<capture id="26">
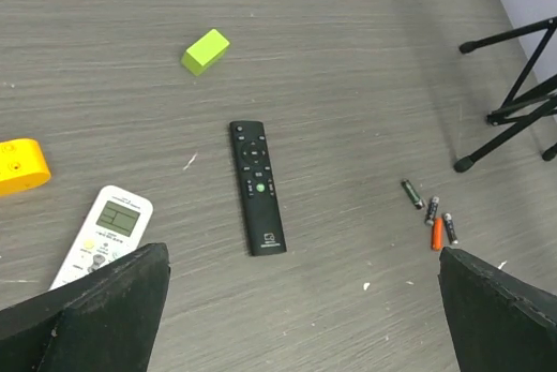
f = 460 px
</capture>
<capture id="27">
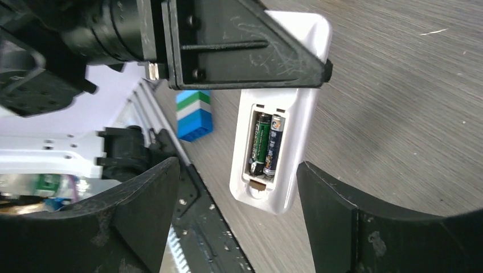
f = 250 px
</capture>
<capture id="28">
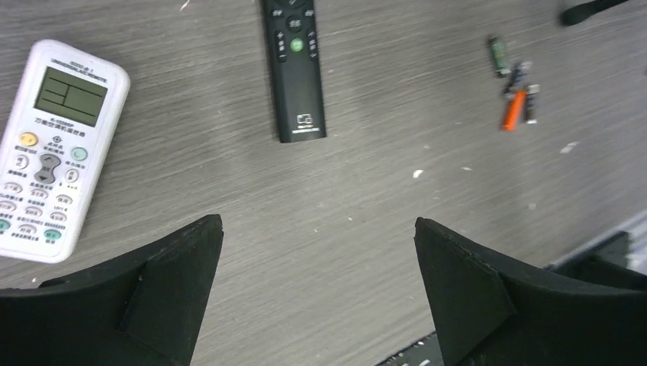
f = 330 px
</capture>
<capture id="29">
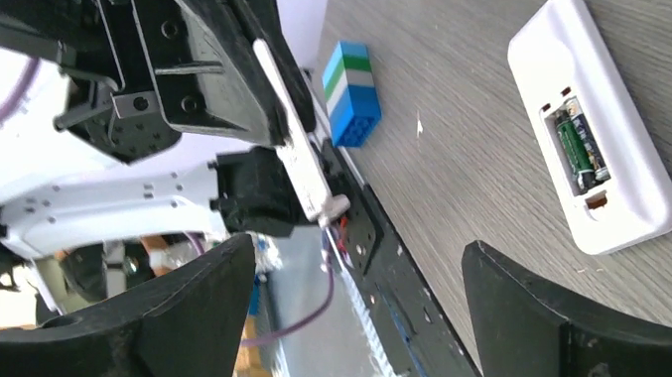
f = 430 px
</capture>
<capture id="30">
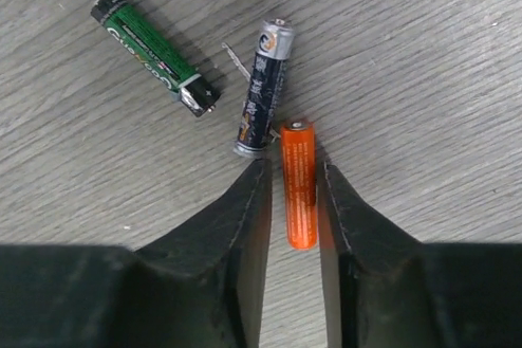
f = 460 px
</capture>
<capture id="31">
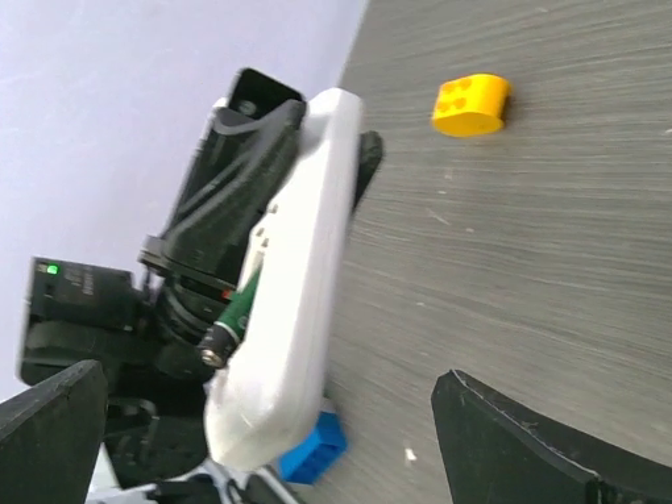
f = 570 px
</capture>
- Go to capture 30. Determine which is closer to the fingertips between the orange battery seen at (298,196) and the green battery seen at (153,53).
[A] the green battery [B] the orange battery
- [B]
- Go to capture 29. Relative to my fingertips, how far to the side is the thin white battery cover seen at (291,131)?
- 2.0 centimetres to the left
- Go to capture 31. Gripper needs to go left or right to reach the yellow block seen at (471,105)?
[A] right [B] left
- [A]
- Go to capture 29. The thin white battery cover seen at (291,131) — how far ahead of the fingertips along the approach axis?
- 1.6 centimetres
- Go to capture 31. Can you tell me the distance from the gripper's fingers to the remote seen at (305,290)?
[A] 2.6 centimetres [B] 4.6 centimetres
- [A]
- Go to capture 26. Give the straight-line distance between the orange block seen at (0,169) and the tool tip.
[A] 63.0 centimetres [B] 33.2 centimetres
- [B]
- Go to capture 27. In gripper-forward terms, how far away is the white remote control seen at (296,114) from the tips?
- 2.2 centimetres
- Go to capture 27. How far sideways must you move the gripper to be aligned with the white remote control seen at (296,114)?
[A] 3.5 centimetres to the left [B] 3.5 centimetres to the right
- [B]
